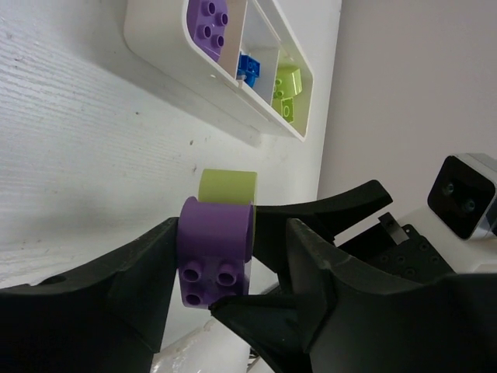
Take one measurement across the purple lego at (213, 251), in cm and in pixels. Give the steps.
True span ≈ 4.8 cm
Endpoints: (210, 304), (216, 203)
Span in the image = √((216 - 210)² + (304 - 203)²) = 101 px
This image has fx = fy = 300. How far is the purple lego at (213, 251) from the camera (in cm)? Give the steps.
Depth = focal length · true span / span in the image = 300 · 4.8 / 101 = 14.3 cm
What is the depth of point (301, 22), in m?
0.528
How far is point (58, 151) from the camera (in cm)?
17.6
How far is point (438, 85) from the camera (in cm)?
72.6
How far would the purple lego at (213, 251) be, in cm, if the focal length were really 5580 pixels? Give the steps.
Depth = focal length · true span / span in the image = 5580 · 4.8 / 101 = 265.2 cm
